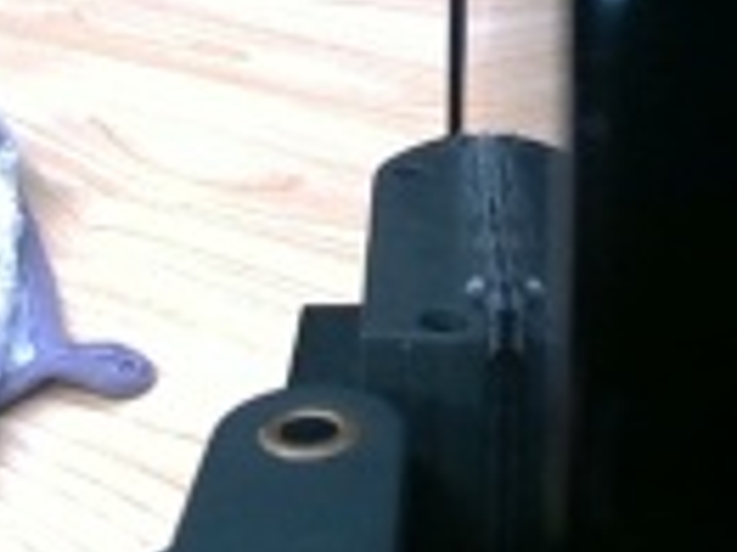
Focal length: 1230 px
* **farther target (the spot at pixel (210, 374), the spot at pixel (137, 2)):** The spot at pixel (137, 2)
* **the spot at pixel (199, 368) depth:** 12.7 inches
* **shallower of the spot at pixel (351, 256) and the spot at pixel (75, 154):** The spot at pixel (351, 256)
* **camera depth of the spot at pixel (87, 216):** 15.3 inches
